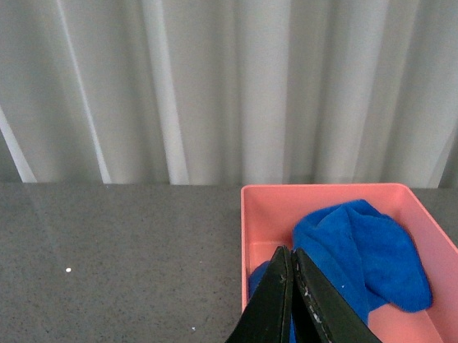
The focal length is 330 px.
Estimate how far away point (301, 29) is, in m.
0.531
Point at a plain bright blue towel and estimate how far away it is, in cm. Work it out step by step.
Position in the image: (362, 257)
Endpoints: (320, 209), (417, 310)
Size in the image = sqrt((417 - 320)**2 + (310 - 209)**2) = 140 px
Physical size ~ 17.8 cm
Distance = focal length * physical size / size in the image = 330 * 17.8 / 140 = 42.0 cm
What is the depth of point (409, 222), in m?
0.461
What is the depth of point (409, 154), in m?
0.652
